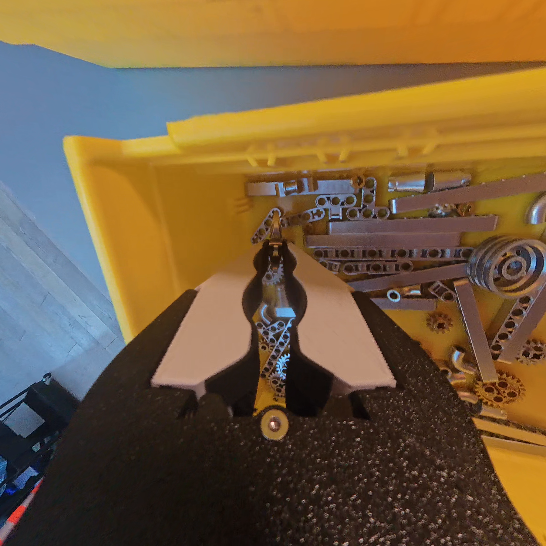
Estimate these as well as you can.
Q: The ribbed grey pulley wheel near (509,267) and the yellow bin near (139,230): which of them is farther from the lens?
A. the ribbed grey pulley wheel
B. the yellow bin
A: A
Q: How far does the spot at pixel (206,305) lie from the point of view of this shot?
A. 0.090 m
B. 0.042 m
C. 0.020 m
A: A
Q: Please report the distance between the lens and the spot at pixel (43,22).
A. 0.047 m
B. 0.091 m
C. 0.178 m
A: B
